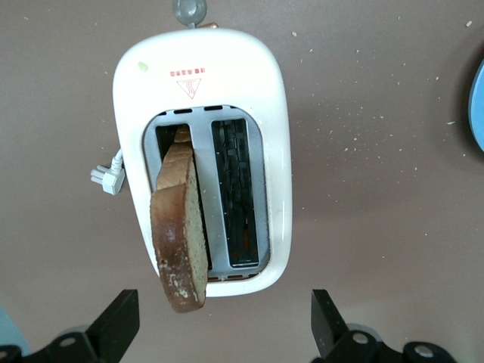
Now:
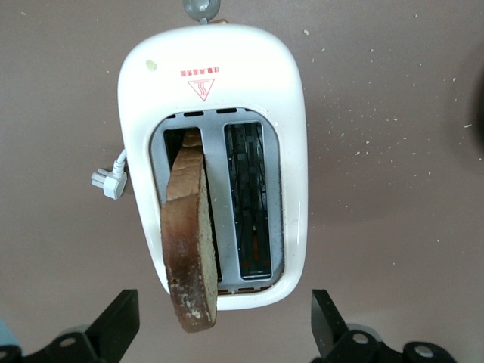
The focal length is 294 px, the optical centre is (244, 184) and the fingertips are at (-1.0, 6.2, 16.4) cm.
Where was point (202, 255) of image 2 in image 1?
[189, 239]
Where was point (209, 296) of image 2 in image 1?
[197, 278]
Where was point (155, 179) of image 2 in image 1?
[148, 173]
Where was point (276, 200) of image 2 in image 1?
[261, 192]
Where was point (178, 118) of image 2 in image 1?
[168, 115]
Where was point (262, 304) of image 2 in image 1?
[251, 291]
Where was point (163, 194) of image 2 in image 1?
[155, 186]
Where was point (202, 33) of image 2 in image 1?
[189, 36]
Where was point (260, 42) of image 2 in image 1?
[243, 44]
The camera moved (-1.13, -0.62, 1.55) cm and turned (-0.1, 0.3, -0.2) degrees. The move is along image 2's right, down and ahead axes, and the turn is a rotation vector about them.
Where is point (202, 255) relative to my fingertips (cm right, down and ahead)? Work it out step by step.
In image 1: (189, 239)
Lens distortion: small
Without the rotation = (189, 239) rotated by (0.1, -0.3, 0.2) degrees = (187, 238)
Shift in y = 238 - 255 = -17 px
Pixels from centre = 238 - 184 = 54 px
Depth = (focal length · move down - pixels from centre · move ahead) / shift = (294 · (-0.62) - 54 · 1.55) / (-17) = (-182.28 - 83.7) / (-17) = -265.98 / (-17) = 15.6 cm
Right of the camera = (x - centre x) · depth / focal length = (202 - 244) · 15.6 / 294 = -2.2 cm
Down from the camera = (y - centre y) · depth / focal length = (255 - 184) · 15.6 / 294 = 3.8 cm
Offset = (right, down, depth) - fingertips = (-2.2, 3.8, 15.6) - (-1.0, 6.2, 16.4) = (-1.2, -2.4, -0.8) cm
Would closing now pinch that exact spot? no
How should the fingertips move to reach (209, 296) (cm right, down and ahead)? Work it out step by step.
In image 1: (197, 278)
Lens distortion: small
Without the rotation = (197, 278) rotated by (0.1, -0.3, 0.2) degrees = (195, 277)
Shift in y = 277 - 296 = -19 px
Pixels from centre = 277 - 184 = 93 px
Depth = (focal length · move down - pixels from centre · move ahead) / shift = (294 · (-0.62) - 93 · 1.55) / (-19) = (-182.28 - 144.15) / (-19) = -326.43 / (-19) = 17.2 cm
Right of the camera = (x - centre x) · depth / focal length = (209 - 244) · 17.2 / 294 = -2.0 cm
Down from the camera = (y - centre y) · depth / focal length = (296 - 184) · 17.2 / 294 = 6.6 cm
Offset = (right, down, depth) - fingertips = (-2.0, 6.6, 17.2) - (-1.0, 6.2, 16.4) = (-1.0, 0.4, 0.8) cm
Would closing now pinch that exact spot? maybe
